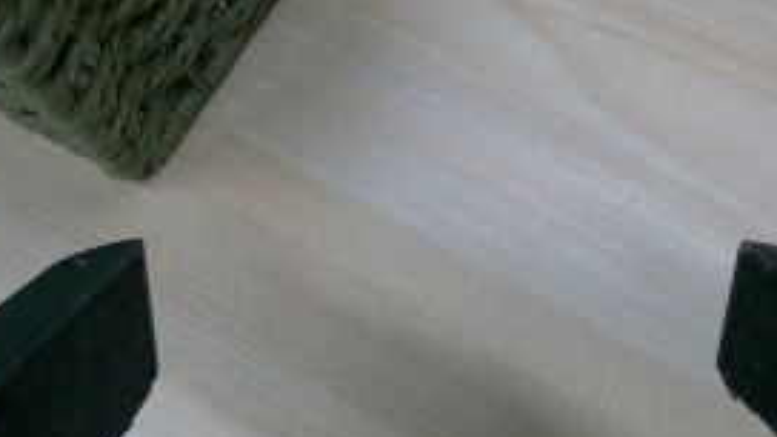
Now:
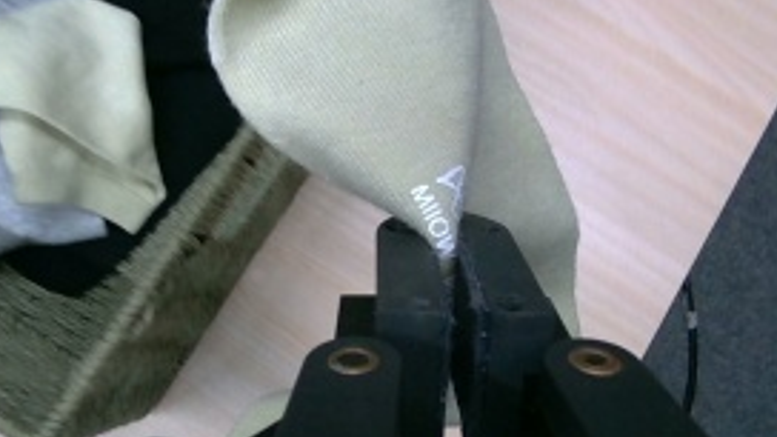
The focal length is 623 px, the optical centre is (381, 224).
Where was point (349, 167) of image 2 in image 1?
moved
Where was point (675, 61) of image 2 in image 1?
out of view
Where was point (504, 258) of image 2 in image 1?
on the gripper
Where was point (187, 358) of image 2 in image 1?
[214, 81]
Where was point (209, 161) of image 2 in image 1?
out of view
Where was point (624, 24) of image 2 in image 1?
out of view
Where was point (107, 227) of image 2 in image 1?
out of view
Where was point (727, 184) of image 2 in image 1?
out of view
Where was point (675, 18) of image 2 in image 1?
out of view
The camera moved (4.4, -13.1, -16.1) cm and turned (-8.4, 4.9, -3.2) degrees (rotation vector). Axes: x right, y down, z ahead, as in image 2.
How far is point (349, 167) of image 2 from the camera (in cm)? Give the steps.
Same point in image 1: it moved, so can't triangulate
Depth by eye ≈ 10.6 cm
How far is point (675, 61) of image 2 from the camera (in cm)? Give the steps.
Same point in image 1: out of view, so can't triangulate
Depth by eye ≈ 34.8 cm
